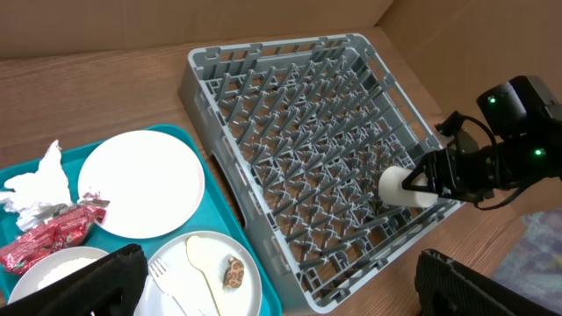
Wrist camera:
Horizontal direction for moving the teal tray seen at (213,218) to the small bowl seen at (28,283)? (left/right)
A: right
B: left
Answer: B: left
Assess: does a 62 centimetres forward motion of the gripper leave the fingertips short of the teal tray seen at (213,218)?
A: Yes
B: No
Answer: B: No
